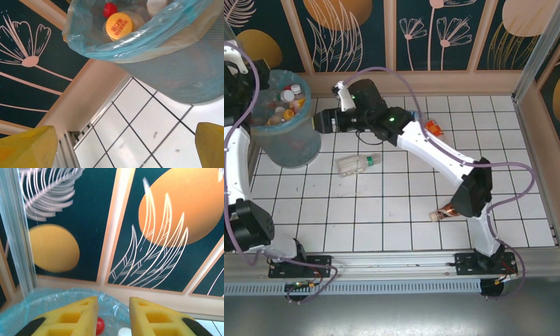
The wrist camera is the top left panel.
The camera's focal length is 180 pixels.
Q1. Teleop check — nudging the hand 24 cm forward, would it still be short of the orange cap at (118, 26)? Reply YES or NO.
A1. NO

